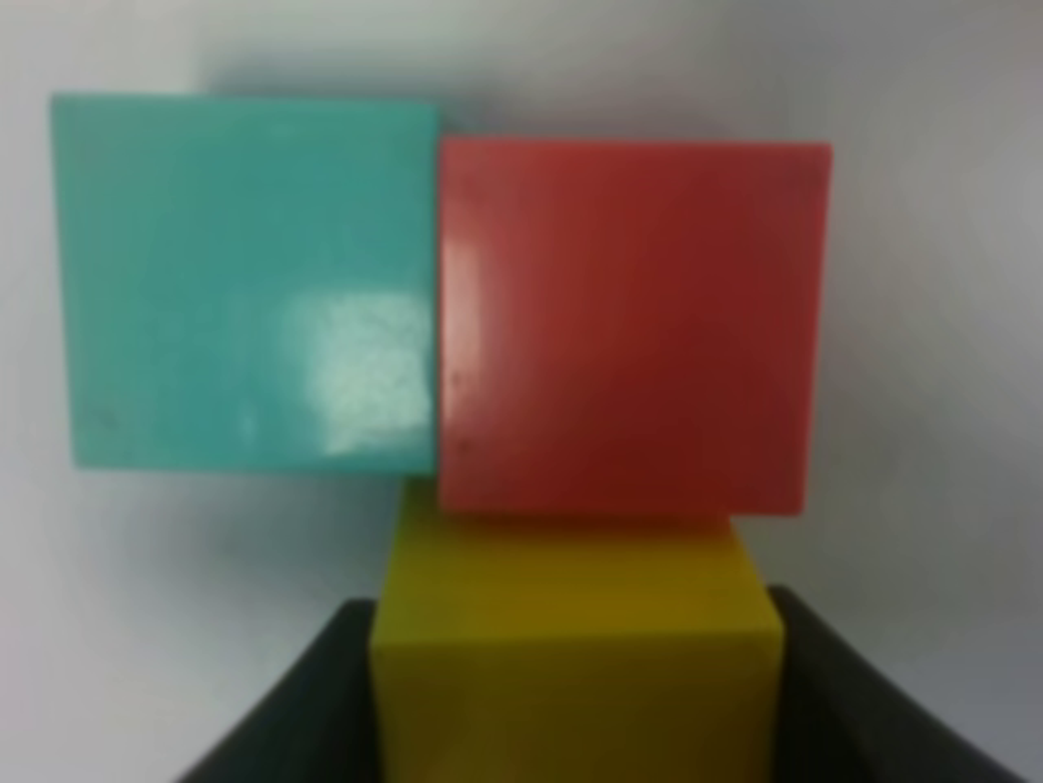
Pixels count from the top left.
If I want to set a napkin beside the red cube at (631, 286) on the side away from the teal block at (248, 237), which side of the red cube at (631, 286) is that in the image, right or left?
right

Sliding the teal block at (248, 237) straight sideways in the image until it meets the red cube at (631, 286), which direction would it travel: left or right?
right

